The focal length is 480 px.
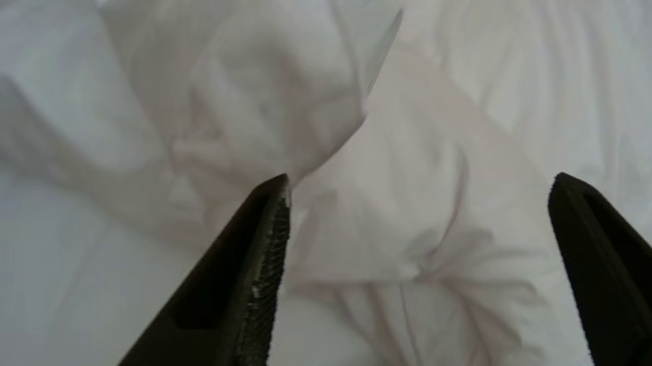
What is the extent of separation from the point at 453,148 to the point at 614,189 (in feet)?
0.643

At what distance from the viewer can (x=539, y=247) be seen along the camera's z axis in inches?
10.94

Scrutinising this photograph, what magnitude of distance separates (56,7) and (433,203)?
330 mm

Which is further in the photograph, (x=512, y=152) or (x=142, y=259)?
(x=142, y=259)

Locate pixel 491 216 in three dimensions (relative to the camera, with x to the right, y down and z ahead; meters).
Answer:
(0.098, 0.020, 0.277)

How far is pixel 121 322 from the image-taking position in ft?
1.259

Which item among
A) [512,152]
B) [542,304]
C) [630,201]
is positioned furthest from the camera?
[630,201]

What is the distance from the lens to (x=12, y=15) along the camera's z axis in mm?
405

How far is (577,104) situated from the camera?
406 mm

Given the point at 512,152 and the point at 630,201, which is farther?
the point at 630,201

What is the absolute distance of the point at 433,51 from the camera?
0.447 m

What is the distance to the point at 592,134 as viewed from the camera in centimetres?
39.7

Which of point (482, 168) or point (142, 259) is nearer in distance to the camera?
point (482, 168)

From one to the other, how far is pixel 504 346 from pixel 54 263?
0.362 meters

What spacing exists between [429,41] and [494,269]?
25.9cm

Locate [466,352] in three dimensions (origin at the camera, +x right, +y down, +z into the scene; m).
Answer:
(0.098, 0.119, 0.321)

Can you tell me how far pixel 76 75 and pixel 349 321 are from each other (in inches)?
11.41

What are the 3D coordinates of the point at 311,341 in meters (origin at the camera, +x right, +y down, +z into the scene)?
(-0.011, 0.126, 0.377)

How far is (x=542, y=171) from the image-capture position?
38.4cm

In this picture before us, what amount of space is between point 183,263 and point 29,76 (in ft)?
0.630

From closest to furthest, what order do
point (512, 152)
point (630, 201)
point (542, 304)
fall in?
point (542, 304)
point (512, 152)
point (630, 201)

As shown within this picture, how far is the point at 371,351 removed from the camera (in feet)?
1.276

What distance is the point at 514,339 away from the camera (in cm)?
27.6
